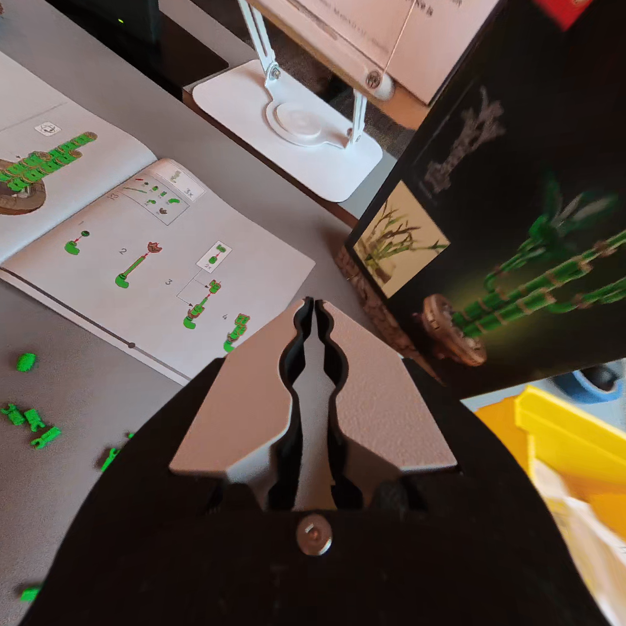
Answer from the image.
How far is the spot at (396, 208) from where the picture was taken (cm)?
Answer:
24.7 centimeters
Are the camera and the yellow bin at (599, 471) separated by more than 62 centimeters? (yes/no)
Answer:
no
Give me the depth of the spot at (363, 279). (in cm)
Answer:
30.9 centimeters
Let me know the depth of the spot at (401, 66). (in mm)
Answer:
242 millimeters
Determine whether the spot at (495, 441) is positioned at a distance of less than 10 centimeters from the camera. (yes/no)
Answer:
yes
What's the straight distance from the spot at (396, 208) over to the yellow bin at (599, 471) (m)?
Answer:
0.298 meters
